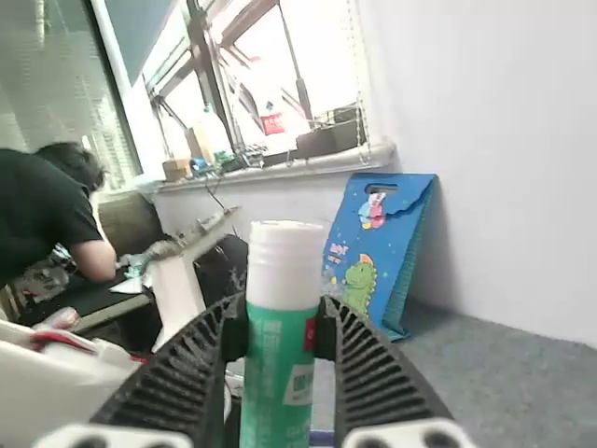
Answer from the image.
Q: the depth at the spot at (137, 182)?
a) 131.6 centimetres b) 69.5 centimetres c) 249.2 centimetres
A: c
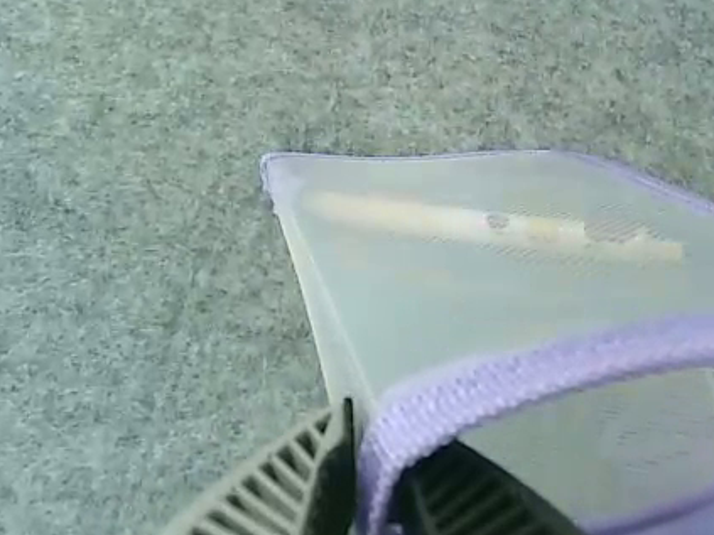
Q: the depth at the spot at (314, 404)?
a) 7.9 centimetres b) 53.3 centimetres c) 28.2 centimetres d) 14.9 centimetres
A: c
